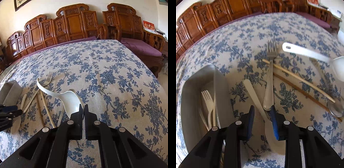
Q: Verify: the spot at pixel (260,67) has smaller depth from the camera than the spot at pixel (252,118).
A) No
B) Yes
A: A) No
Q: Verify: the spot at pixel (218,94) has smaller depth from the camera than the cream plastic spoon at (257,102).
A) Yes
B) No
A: A) Yes
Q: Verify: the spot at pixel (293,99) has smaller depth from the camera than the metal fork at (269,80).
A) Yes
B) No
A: A) Yes
